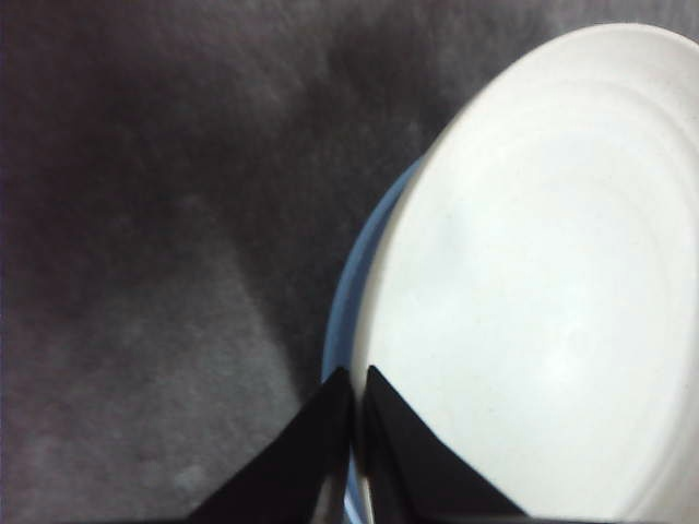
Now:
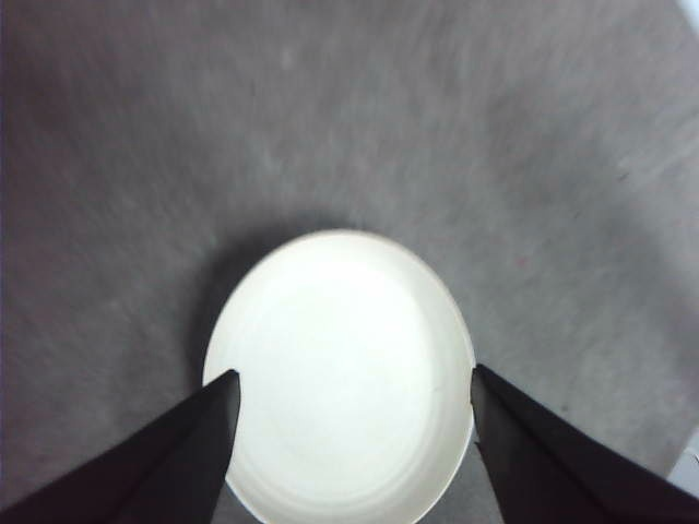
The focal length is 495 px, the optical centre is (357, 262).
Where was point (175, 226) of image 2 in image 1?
[268, 28]
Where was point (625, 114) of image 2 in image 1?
out of view
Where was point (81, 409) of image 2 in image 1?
[28, 337]
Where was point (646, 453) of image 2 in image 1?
out of view
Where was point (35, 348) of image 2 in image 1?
out of view
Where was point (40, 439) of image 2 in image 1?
out of view
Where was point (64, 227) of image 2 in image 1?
out of view
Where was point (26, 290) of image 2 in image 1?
out of view
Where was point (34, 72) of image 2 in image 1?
out of view
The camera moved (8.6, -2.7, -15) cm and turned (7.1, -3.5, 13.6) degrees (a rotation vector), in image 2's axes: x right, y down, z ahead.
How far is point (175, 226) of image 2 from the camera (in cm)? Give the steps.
In image 1: (268, 28)
Lens distortion: small
Corrected for the turn = (268, 28) rotated by (-7.1, 3.5, -13.6) degrees = (260, 123)
Shift in y = 123 - 226 = -103 px
Pixels from centre = 123 - 262 = -139 px
Depth = (focal length × move down - pixels from centre × move ahead) / shift = (495 × (-2.7) - (-139) × (-15)) / (-103) = (-1336.5 - 2085) / (-103) = -3421.5 / (-103) = 33.2 cm
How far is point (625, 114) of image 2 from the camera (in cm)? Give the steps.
In image 1: out of view, so can't triangulate
Estimated depth ≈ 54.0 cm
